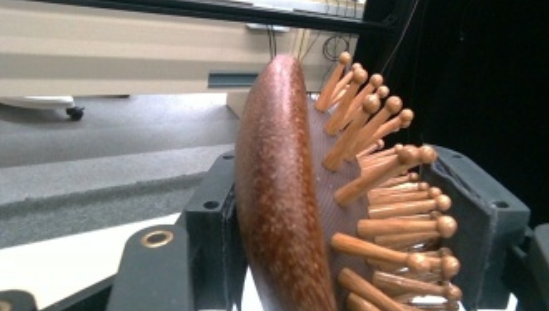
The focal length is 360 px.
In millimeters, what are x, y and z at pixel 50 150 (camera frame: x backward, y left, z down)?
(-1460, 866, -20)

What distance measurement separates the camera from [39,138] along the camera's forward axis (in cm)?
151.6

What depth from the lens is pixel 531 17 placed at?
1.028 meters

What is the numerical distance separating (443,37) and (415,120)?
344 millimetres

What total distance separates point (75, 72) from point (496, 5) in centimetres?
137.0

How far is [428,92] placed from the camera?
4.541 ft

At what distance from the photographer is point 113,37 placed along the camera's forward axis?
1.160 m

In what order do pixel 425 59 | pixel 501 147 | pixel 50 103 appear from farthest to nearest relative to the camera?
pixel 50 103, pixel 425 59, pixel 501 147

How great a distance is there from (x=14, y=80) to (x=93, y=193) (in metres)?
0.423

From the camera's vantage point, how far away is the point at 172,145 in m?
1.642

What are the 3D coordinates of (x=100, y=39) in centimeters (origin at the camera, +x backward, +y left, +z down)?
(-114.7, 53.4, -36.0)

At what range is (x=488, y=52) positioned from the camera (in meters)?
1.170

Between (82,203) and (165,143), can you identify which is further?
(165,143)

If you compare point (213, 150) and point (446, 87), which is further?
point (213, 150)

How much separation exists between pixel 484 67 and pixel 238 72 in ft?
2.944

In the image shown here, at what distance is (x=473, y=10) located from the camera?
47.03 inches

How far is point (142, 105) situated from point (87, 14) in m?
0.857

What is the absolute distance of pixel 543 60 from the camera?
3.345 feet

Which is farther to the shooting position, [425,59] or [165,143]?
[165,143]

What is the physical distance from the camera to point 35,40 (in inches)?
42.32

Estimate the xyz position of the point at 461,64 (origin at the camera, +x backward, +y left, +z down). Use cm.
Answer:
(-126.7, -68.4, -33.5)

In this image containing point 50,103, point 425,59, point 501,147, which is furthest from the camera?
point 50,103

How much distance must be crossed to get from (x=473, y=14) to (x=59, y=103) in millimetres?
1698
